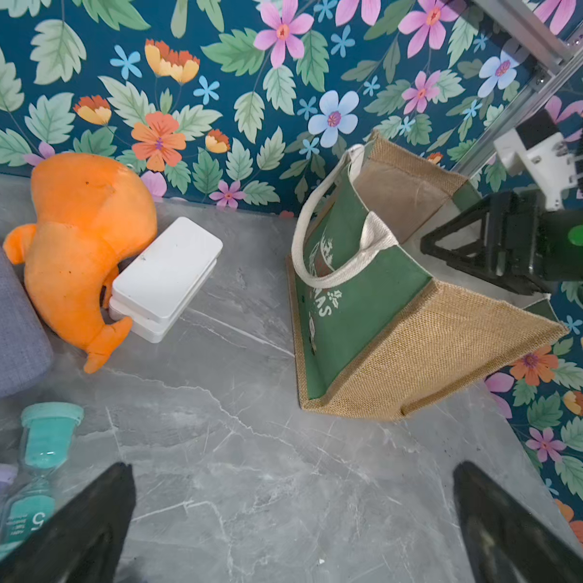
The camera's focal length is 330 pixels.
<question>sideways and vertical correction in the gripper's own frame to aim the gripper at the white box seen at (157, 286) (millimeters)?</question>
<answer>The gripper should go 152 mm left and 65 mm down.</answer>
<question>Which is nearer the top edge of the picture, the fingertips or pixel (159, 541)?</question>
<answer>The fingertips are closer to the top edge than pixel (159, 541).</answer>
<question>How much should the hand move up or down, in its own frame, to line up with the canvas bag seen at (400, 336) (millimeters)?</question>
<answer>The gripper should go 85 mm down.</answer>
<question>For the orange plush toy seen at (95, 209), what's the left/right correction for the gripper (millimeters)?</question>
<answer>Should be 205 mm left.</answer>
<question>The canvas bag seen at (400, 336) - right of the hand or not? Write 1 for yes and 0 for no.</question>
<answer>1</answer>
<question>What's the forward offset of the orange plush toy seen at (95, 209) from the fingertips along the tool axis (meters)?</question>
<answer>Still 0.269 m.</answer>
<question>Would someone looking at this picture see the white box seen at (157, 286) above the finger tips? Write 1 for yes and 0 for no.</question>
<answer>1.</answer>
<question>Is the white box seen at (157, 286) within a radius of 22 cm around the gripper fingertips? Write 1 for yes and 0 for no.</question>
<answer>0</answer>
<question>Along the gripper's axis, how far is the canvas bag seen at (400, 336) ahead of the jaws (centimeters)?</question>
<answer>Close to 19.3 cm.</answer>
